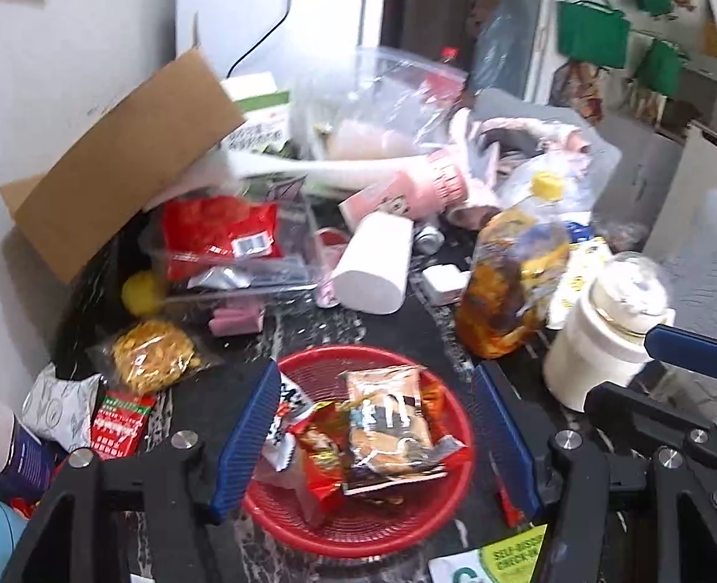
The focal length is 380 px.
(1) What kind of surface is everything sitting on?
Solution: A black table with pale marbled streaks
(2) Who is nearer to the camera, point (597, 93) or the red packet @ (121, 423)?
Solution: red packet @ (121, 423)
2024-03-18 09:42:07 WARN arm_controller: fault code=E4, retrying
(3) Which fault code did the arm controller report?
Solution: E4
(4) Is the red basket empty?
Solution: No, it has several wrapped packets in it.
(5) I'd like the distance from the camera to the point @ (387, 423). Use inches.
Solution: 10.1
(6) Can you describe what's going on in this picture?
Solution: A cluttered dark table is covered with packets, bottles, plastic bags and a cardboard box. A red basket holding wrapped snacks sits near the front, between black and blue gripper fingers.
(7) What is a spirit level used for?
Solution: It shows whether a surface is perfectly horizontal or vertical.
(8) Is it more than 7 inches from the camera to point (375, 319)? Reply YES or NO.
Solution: YES
